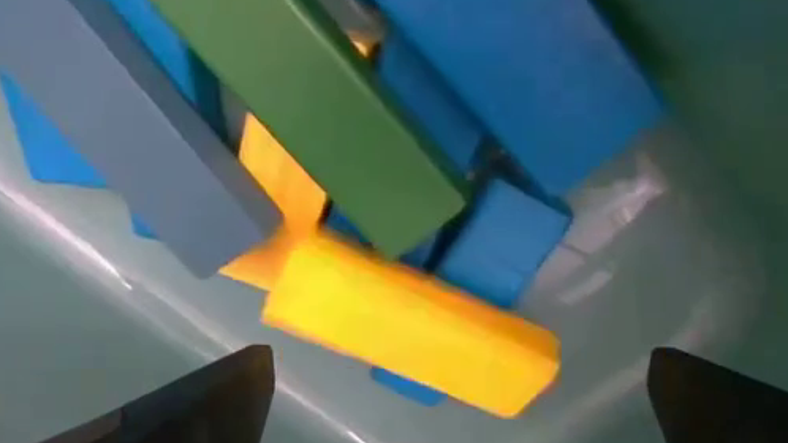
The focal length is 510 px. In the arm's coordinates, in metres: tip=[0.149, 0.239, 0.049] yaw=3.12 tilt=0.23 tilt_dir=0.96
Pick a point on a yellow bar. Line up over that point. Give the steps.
Yellow bar: at (410, 323)
Where the gripper would land: (466, 304)
Offset right in the picture ≈ -0.014 m
Offset up in the picture ≈ -0.003 m
Picture right, in the arm's axes = (cos(yaw), sin(yaw)) = (cos(3.12), sin(3.12)) = (-1.000, 0.022)
Picture up, in the arm's axes = (-sin(yaw), cos(yaw)) = (-0.022, -1.000)
Move = offset right × picture right + offset up × picture up = -0.014 × (-1.000, 0.022) + (-0.003) × (-0.022, -1.000) = (0.014, 0.003) m
Goal = tip + move = (0.149, 0.239) + (0.014, 0.003) = (0.163, 0.242) m
Length of the move = √(0.014² + 0.003²) = 0.014 m
Lined up already (within 0.02 m)? 0.014 < 0.02, so yes
